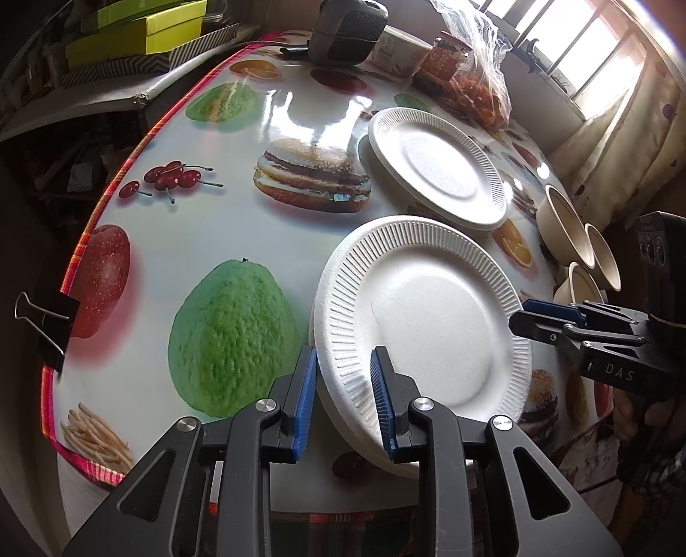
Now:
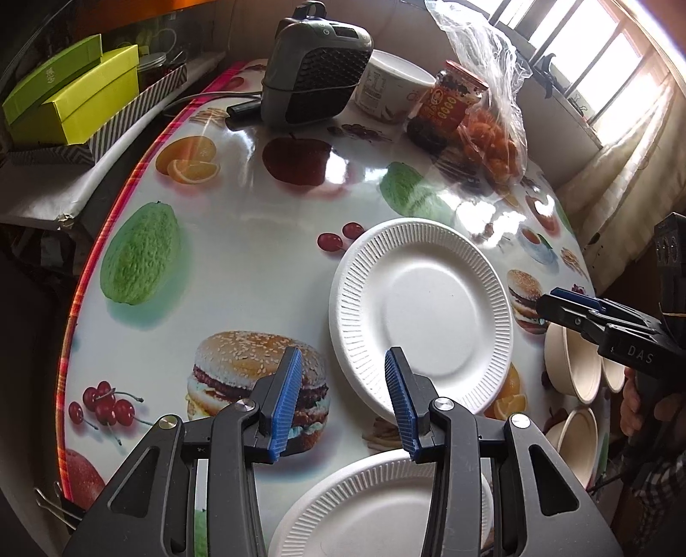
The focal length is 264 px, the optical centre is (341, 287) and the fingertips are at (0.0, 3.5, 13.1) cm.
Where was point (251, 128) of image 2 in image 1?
[299, 62]
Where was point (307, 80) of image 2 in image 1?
[345, 30]
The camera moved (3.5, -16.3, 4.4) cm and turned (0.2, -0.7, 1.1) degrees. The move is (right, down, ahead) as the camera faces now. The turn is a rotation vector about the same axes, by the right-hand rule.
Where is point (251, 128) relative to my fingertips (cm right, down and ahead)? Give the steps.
Match in image 1: (299, 62)
Lens distortion: too large to triangulate
Depth ≈ 24.7 cm
Right of the camera ≈ -10.2 cm
Down from the camera ≈ -18.1 cm
Offset = (right, down, depth) − fingertips = (-10.2, -18.1, 24.7) − (0.0, 3.5, 13.1) = (-10.2, -21.6, 11.6) cm
Between the fingers? no
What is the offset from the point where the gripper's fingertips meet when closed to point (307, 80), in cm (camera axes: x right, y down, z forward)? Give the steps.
Match in image 1: (345, 30)
Lens distortion: too large to triangulate
Depth ≈ 19.5 cm
Right of the camera ≈ -3.3 cm
Down from the camera ≈ -20.0 cm
Offset = (right, down, depth) − fingertips = (-3.3, -20.0, 19.5) − (0.0, 3.5, 13.1) = (-3.3, -23.5, 6.4) cm
Between the fingers? no
